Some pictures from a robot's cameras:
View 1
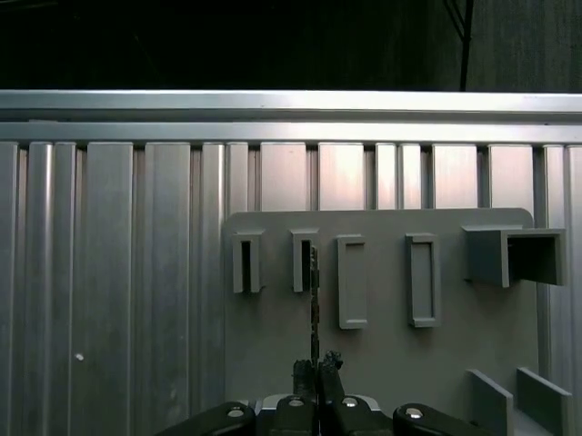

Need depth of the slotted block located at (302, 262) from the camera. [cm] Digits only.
22.6
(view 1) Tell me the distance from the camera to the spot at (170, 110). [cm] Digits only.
24.8
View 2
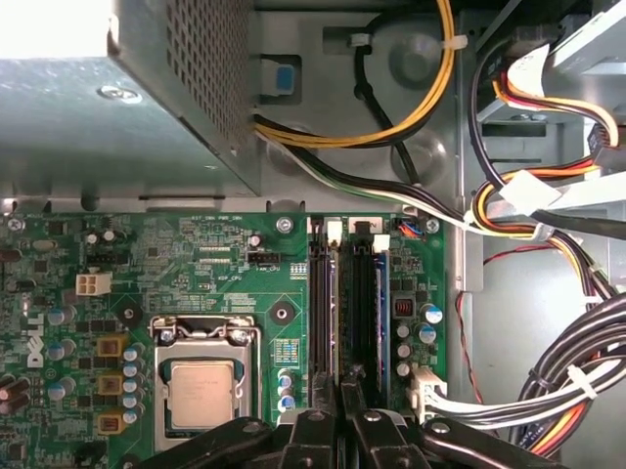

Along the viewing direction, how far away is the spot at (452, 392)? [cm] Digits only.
19.5
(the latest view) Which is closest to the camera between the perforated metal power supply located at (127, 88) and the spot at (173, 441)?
perforated metal power supply located at (127, 88)
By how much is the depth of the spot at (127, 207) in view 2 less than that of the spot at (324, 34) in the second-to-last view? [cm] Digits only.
88.2
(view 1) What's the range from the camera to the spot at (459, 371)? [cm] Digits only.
23.8
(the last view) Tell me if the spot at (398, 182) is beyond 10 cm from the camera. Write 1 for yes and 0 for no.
1
